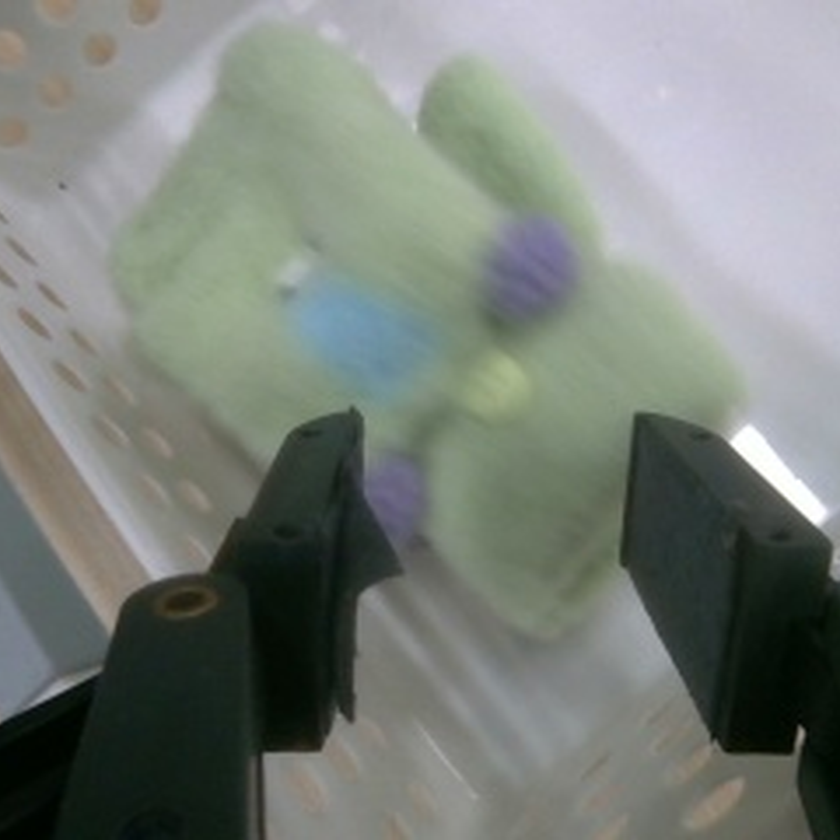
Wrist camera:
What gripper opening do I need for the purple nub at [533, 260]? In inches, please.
Around 0.5 in across.
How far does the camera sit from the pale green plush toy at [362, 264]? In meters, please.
Roughly 0.119 m from the viewpoint.
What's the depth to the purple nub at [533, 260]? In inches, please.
Close to 3.9 in.
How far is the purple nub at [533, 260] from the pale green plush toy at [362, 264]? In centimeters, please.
roughly 3.1 cm
